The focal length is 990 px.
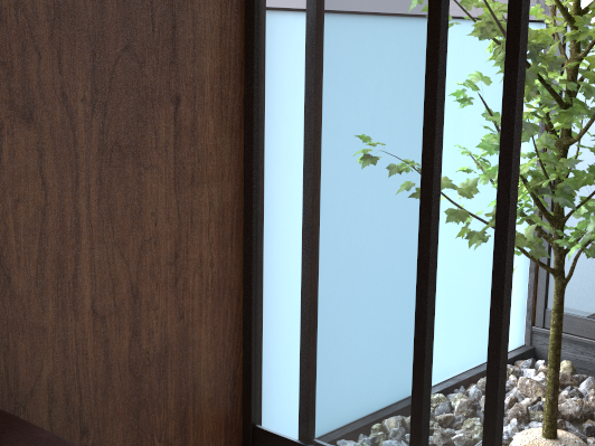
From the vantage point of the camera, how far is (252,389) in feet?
11.3

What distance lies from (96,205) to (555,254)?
5.89 feet

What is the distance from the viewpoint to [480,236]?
281 cm

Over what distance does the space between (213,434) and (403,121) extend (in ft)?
4.24

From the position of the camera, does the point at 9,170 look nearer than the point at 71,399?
Yes

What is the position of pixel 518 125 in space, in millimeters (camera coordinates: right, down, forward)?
(602, -265, 2676)

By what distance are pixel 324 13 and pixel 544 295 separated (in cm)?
247

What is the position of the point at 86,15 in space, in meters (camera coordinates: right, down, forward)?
(-0.58, -0.58, 2.80)

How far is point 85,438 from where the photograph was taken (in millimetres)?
3006

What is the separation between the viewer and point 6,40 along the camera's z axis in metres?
2.63

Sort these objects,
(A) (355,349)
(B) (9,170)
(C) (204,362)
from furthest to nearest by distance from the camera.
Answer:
(C) (204,362), (A) (355,349), (B) (9,170)

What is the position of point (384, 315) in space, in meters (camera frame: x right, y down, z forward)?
(0.27, 0.28, 3.02)

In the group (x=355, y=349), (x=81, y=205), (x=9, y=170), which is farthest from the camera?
(x=355, y=349)

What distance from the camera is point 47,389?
288 centimetres

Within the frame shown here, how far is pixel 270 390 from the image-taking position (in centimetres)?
341

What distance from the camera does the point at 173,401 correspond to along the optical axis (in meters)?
3.25

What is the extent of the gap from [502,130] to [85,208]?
120 centimetres

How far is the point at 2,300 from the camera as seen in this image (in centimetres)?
273

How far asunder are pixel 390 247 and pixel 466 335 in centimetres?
35

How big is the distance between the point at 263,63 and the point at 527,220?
130 cm

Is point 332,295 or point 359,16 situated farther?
point 332,295

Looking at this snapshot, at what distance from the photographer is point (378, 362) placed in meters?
3.06

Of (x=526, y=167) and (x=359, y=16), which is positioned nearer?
(x=359, y=16)
